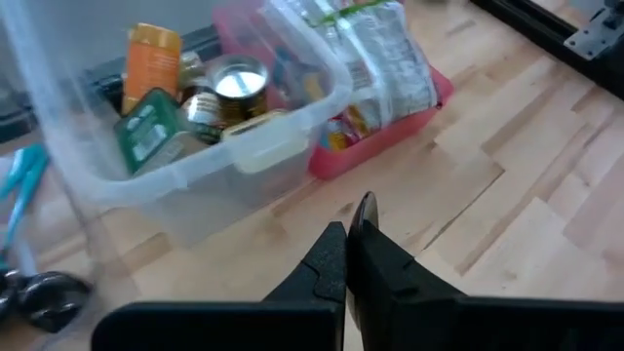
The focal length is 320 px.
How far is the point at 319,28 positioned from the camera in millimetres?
308

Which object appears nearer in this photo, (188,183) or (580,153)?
(188,183)

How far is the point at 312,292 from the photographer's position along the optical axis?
0.201 feet

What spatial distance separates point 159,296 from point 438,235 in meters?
0.279

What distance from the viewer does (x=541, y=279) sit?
32.6 cm

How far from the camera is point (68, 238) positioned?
0.289m

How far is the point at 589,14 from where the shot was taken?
1.942ft

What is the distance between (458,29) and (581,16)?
0.865 ft

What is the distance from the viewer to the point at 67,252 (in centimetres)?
28.3

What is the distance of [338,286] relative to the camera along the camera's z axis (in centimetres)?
6.4

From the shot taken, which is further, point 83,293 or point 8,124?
point 8,124

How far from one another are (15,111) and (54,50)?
157mm

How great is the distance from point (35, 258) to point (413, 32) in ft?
1.864

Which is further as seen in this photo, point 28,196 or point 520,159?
point 520,159

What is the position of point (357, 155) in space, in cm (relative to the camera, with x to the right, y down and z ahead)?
(4.5, -2.5, 33.4)

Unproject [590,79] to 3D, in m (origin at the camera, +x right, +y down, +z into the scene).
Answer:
(0.448, -0.162, 0.508)

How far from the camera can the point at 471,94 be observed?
1.503 feet

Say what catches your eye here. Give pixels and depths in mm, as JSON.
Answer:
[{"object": "open-top tin can", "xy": [236, 83], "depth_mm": 270}, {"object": "green box", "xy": [147, 129], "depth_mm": 265}, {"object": "orange packet", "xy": [151, 54], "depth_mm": 303}]
